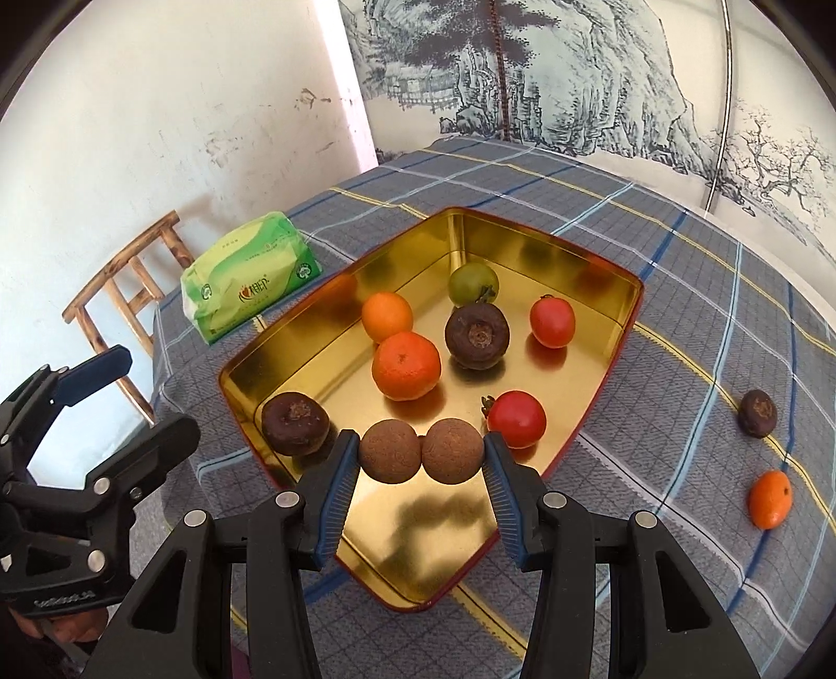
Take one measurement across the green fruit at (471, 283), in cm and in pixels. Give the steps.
Real span ≈ 3.6 cm
Edge pixels: (448, 287), (498, 279)
Apparent span = √((498 - 448)² + (287 - 279)²) = 51 px
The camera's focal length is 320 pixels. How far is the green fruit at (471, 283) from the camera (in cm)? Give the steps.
Depth = focal length · real span / apparent span = 320 · 3.6 / 51 = 22.6 cm
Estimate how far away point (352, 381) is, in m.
0.217
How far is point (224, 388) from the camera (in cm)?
17.0
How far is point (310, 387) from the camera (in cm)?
21.6
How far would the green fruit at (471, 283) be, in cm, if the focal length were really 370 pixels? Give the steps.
Depth = focal length · real span / apparent span = 370 · 3.6 / 51 = 26.1 cm
